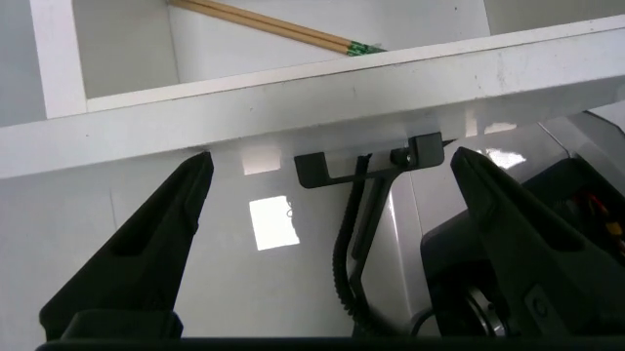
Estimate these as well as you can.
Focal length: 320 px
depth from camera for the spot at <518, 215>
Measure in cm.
8.9
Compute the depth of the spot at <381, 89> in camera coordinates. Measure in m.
0.119
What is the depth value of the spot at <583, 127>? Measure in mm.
420
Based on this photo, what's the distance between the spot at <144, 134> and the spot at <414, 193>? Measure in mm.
356
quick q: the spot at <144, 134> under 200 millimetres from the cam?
yes
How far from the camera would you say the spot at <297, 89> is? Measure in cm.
11.9
